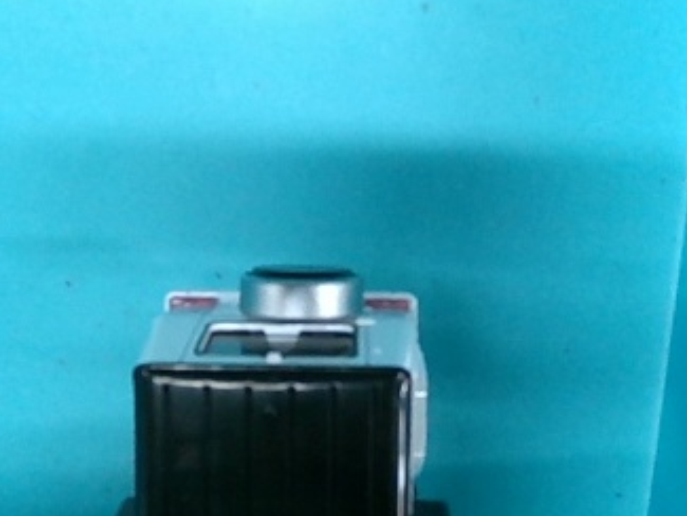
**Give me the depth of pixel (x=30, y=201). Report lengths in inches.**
8.2 inches

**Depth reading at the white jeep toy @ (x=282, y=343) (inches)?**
5.5 inches

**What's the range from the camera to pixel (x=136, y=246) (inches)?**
8.4 inches

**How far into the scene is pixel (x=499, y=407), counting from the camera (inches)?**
9.2 inches

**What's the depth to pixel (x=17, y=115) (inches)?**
7.9 inches

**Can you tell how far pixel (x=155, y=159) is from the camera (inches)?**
8.2 inches

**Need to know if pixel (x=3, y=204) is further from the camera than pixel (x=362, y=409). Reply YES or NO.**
YES

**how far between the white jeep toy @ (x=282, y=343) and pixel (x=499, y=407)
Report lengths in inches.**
4.4 inches

